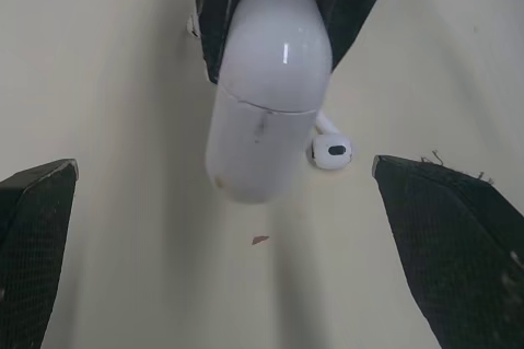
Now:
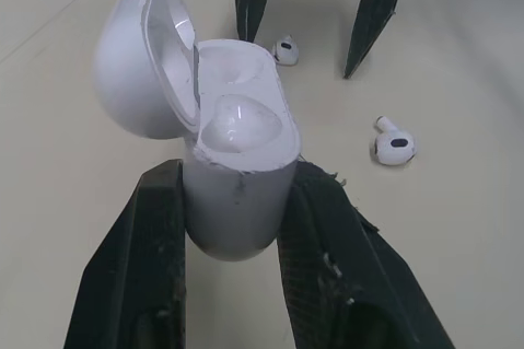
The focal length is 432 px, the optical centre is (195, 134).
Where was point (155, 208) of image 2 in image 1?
on the gripper
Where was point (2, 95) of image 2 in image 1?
out of view
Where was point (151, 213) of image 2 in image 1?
on the gripper
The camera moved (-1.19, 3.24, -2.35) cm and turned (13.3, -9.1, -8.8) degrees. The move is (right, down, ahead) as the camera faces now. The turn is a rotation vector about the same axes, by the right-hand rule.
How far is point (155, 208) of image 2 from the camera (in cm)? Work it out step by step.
In image 1: it moves with the camera, so can't triangulate
Depth ≈ 7.1 cm
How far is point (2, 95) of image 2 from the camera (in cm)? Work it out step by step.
In image 1: out of view, so can't triangulate
Depth ≈ 27.4 cm
